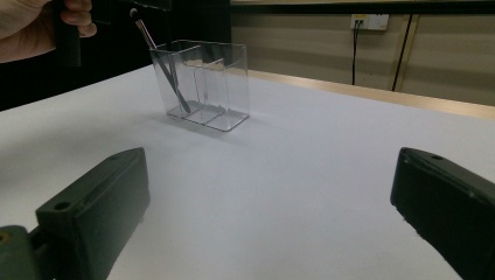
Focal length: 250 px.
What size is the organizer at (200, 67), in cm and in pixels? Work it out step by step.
True size ~ 12.1 cm
Opposite edges: (197, 41), (202, 124)
Apparent size = sqrt((202 - 197)**2 + (124 - 41)**2) = 83 px
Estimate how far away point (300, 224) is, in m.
0.205
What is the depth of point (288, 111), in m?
0.378
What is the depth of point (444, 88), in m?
1.250
